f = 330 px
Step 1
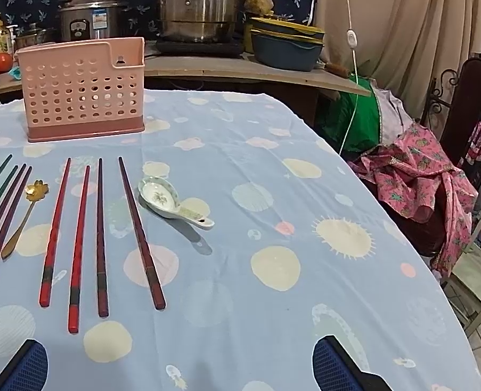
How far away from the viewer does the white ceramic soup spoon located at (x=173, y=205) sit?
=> approximately 33.2 centimetres
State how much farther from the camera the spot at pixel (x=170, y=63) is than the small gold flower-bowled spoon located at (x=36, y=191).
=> approximately 55.4 centimetres
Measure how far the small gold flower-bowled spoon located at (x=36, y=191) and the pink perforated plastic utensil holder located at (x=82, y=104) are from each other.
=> approximately 17.6 centimetres
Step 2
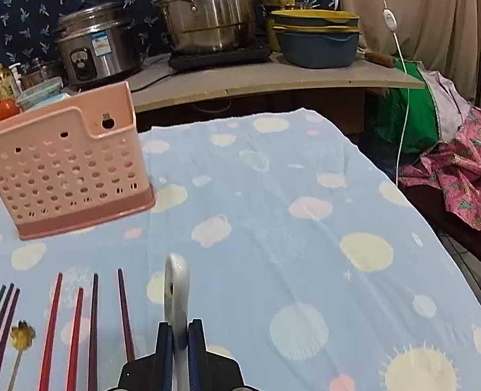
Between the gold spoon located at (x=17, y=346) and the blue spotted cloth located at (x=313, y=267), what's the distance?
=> approximately 28.0 centimetres
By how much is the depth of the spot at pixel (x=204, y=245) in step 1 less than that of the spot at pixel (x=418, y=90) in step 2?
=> 54.2 centimetres
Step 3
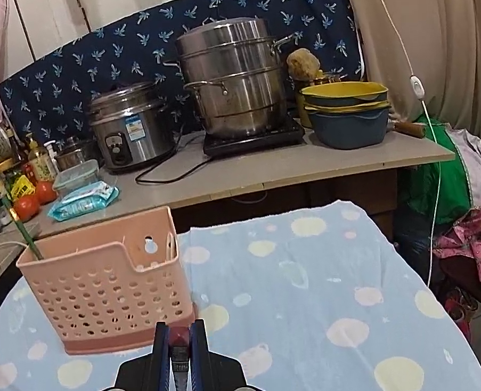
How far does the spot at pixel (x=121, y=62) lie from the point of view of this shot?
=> approximately 111.8 centimetres
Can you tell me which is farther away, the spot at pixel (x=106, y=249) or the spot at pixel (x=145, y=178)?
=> the spot at pixel (x=145, y=178)
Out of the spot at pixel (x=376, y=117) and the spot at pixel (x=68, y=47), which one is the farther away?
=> the spot at pixel (x=68, y=47)
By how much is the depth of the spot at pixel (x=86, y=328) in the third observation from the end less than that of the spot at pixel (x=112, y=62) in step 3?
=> 91.7 centimetres
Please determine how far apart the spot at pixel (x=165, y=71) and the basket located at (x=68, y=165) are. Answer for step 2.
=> approximately 70.3 centimetres
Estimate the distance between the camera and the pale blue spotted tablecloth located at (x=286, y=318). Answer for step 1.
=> approximately 23.7 centimetres
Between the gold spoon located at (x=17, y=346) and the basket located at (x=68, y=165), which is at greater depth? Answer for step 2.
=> the basket
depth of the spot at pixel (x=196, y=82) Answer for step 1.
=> approximately 87.8 centimetres
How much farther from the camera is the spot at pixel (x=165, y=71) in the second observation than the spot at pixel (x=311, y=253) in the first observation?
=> 63.1 centimetres
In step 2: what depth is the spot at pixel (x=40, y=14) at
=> approximately 97.9 centimetres
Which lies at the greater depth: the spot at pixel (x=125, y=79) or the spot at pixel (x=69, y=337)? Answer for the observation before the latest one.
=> the spot at pixel (x=125, y=79)
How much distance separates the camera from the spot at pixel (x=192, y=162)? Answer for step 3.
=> approximately 94.7 centimetres
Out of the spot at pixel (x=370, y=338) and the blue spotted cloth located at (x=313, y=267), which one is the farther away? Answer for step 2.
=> the blue spotted cloth located at (x=313, y=267)
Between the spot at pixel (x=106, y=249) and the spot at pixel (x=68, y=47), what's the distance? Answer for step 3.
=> approximately 112.1 centimetres
